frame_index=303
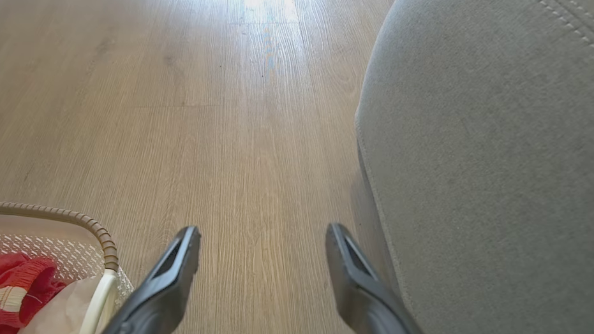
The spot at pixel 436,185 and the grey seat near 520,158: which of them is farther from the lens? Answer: the spot at pixel 436,185
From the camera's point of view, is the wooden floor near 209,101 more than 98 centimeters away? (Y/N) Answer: N
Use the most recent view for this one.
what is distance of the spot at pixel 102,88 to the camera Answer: roughly 62.8 centimeters
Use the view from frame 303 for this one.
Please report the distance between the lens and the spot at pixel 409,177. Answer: roughly 27.9 centimeters
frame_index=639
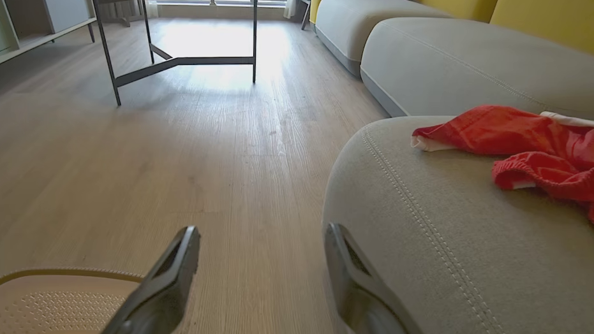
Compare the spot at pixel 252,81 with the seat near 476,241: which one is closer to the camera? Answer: the seat near 476,241
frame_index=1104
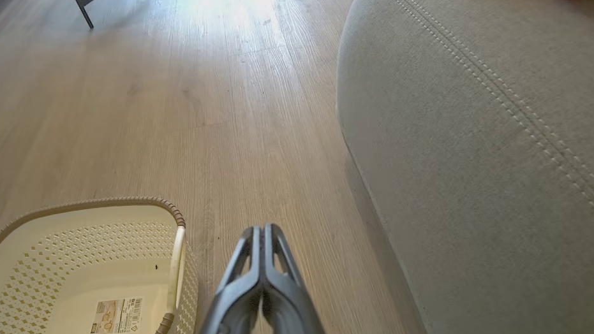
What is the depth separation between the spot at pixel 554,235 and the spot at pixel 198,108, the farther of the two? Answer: roughly 62.0 centimeters
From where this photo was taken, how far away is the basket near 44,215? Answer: roughly 42.7 centimeters
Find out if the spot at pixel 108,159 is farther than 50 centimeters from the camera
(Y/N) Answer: Y
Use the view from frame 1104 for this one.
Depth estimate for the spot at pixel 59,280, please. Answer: roughly 48.4 centimeters
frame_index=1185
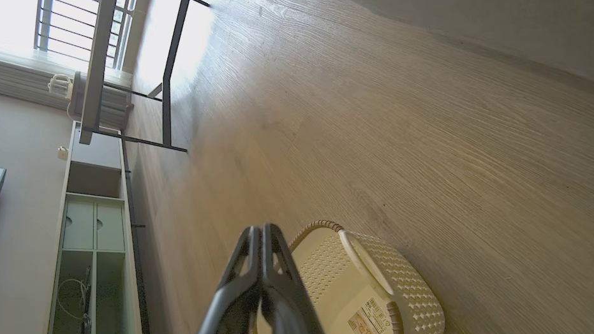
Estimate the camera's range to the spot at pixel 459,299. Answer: roughly 45.7 centimeters
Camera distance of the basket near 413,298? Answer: roughly 41.5 centimeters
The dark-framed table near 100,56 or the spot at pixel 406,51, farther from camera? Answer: the dark-framed table near 100,56
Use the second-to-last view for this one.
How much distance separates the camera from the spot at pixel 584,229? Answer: roughly 17.8 centimeters
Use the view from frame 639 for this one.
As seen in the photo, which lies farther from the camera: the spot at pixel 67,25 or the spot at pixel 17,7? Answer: the spot at pixel 67,25
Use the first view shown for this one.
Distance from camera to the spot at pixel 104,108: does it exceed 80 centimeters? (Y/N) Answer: N
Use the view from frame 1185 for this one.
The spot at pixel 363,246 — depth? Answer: roughly 45.0 centimeters
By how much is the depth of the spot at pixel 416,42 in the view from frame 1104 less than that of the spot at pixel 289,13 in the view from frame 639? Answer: 306.2 centimeters
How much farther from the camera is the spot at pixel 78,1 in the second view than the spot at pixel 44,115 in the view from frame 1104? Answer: 109.7 centimeters
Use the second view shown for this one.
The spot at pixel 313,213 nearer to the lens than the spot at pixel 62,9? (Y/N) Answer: Y
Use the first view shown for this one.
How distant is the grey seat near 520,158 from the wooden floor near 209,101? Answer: roughly 54.3 centimeters
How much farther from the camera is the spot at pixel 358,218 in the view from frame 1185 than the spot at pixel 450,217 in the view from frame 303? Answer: 39.9 centimeters
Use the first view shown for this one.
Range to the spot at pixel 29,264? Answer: roughly 30.5 centimeters
